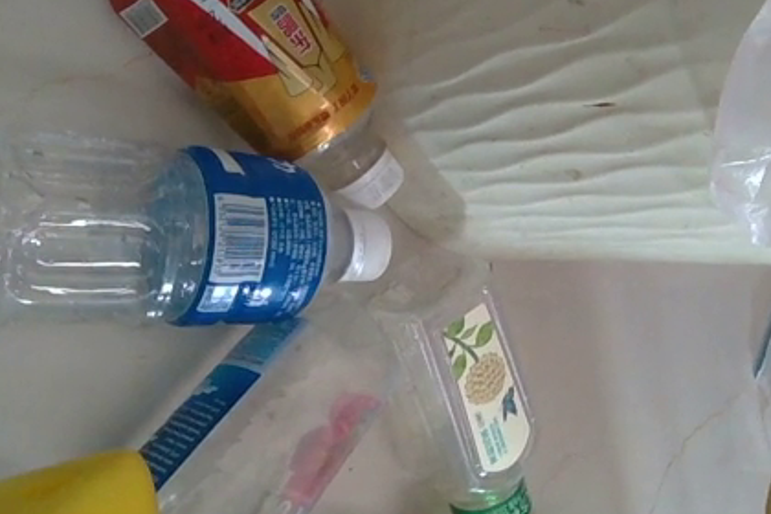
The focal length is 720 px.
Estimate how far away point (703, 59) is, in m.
0.20
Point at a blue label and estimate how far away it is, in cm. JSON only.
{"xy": [267, 204], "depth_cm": 24.9}
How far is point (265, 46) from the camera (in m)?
0.26
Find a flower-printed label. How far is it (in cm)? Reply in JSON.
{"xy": [498, 424], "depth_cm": 32.1}
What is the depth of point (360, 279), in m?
0.30
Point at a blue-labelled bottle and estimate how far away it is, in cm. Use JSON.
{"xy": [63, 226], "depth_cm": 20.6}
